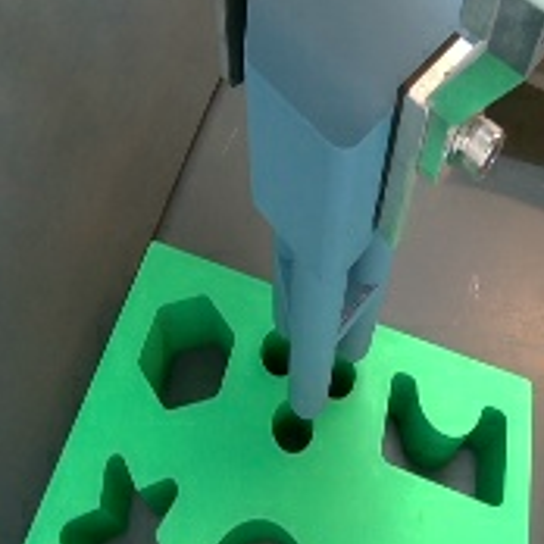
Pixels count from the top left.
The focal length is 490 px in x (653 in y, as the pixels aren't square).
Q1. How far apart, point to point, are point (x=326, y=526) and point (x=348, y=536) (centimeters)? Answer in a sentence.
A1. The real-world distance between point (x=326, y=526) and point (x=348, y=536) is approximately 1.1 cm.

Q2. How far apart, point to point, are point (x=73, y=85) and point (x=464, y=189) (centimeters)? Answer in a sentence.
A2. The real-world distance between point (x=73, y=85) and point (x=464, y=189) is approximately 29.4 cm.

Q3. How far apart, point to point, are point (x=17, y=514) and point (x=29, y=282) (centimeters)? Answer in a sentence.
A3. The real-world distance between point (x=17, y=514) and point (x=29, y=282) is approximately 9.8 cm.

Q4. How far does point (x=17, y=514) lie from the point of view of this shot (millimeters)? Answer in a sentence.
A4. The estimated depth of point (x=17, y=514) from the camera is 285 mm.

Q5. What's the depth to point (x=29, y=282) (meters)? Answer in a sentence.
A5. Relative to the camera, point (x=29, y=282) sits at a depth of 0.298 m.

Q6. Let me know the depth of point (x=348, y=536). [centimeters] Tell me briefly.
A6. Point (x=348, y=536) sits 24.0 cm from the camera.

